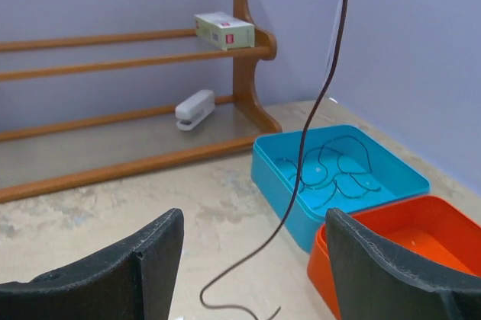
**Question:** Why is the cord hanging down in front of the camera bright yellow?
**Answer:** The hanging cord isn't yellow; it is dark brown.

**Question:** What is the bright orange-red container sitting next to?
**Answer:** It is sitting next to a blue bin.

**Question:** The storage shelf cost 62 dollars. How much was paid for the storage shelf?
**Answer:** 62 dollars

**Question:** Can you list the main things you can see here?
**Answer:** Two plastic bins, a wooden-framed shelf, a small box, a white object, a cord and black gripper fingers

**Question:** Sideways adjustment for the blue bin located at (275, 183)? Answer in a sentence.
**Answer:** To be in line with the blue bin located at (275, 183), the fingertips should slide 2.5 cm to the right.

